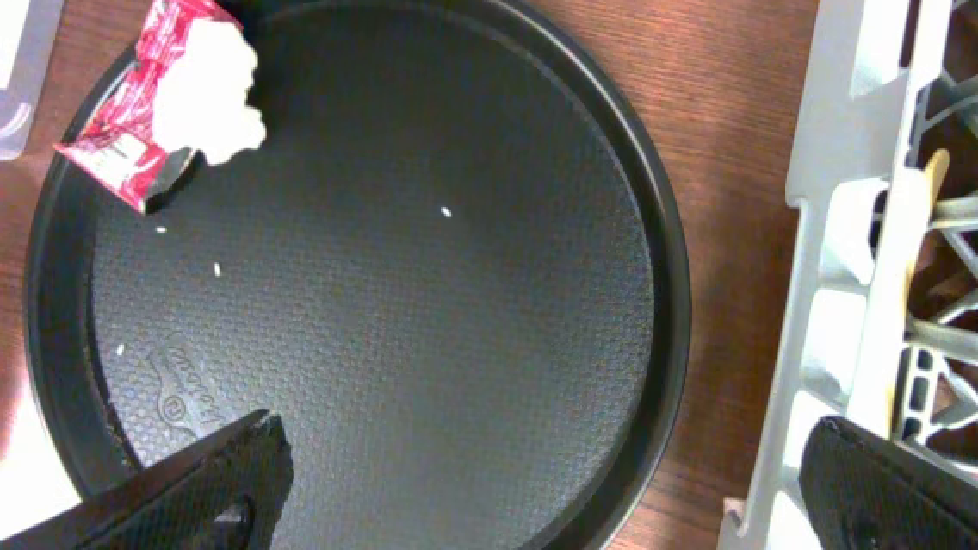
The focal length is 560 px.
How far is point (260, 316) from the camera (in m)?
0.311
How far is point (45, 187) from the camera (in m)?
0.312
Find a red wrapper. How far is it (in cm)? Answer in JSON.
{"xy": [116, 152], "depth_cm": 30.2}
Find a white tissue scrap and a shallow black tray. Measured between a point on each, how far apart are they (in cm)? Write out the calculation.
White tissue scrap: at (204, 119), depth ≈ 28.4 cm
Shallow black tray: at (441, 309), depth ≈ 29.6 cm
Gap in the image plane ≈ 15.5 cm
Depth gap = 29.6 - 28.4 = 1.2 cm
Total distance = sqrt(gap in the image plane^2 + depth gap^2) = sqrt(15.5^2 + 1.2^2) = 15.5 cm
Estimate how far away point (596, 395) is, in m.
0.282
